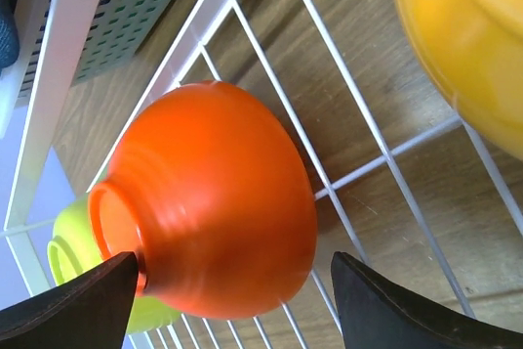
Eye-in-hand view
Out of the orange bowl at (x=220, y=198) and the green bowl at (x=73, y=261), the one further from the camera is the green bowl.
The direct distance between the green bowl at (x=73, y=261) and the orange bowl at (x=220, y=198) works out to 0.13 meters.
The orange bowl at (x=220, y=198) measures 0.10 meters across.
